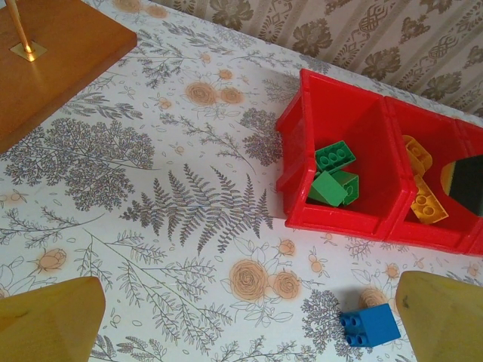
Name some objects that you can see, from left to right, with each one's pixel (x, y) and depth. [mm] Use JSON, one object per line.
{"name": "brown wooden board", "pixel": [81, 42], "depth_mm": 338}
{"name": "red plastic bin", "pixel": [324, 111], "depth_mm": 392}
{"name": "green toy block", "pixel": [326, 189], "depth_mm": 332}
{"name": "green toy block", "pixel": [333, 157], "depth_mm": 376}
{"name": "green toy block", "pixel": [349, 182], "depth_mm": 360}
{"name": "blue toy block", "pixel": [372, 326], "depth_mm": 276}
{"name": "yellow toy block", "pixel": [420, 161], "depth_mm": 403}
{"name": "yellow toy block", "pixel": [426, 206], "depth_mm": 384}
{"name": "red plastic bin", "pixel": [440, 135], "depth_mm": 412}

